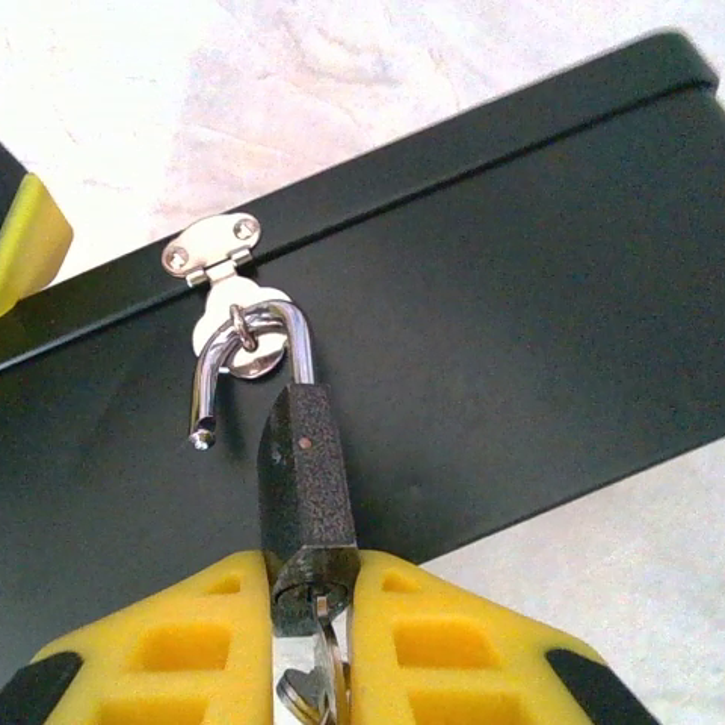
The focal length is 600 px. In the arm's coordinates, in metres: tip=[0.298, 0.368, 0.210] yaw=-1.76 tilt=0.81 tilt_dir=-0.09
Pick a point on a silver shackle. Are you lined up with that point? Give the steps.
Silver shackle: at (262, 325)
Going straight down, the gripper lands at: (309, 588)
Offset right in the image ≈ -0.011 m
Offset up in the image ≈ 0.051 m
Image right, in the arm's axes = (cos(yaw), sin(yaw)) = (cos(-1.76), sin(-1.76)) = (-0.188, -0.982)
Image up, in the arm's axes = (-sin(yaw), cos(yaw)) = (0.982, -0.188)
Move = offset right × image right + offset up × image up = -0.011 × (-0.188, -0.982) + 0.051 × (0.982, -0.188) = (0.052, 0.001) m
Goal = tip + move = (0.298, 0.368) + (0.052, 0.001) = (0.350, 0.369) m
Length of the move = √(0.052² + 0.001²) = 0.052 m
Lined up (within 0.02 m)? 0.052 ≥ 0.02, so no
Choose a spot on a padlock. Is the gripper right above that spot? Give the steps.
Padlock: at (307, 484)
Going straight down, the gripper lands at: (309, 588)
Offset right in the image ≈ 0.001 m
Offset up in the image ≈ 0.015 m
Image right, in the arm's axes = (cos(yaw), sin(yaw)) = (cos(-1.76), sin(-1.76)) = (-0.188, -0.982)
Image up, in the arm's axes = (-sin(yaw), cos(yaw)) = (0.982, -0.188)
Move = offset right × image right + offset up × image up = 0.001 × (-0.188, -0.982) + 0.015 × (0.982, -0.188) = (0.015, -0.004) m
Goal = tip + move = (0.298, 0.368) + (0.015, -0.004) = (0.313, 0.364) m
Length of the move = √(0.015² + (-0.004)²) = 0.016 m
Lined up (within 0.02 m)? 0.016 < 0.02, so yes
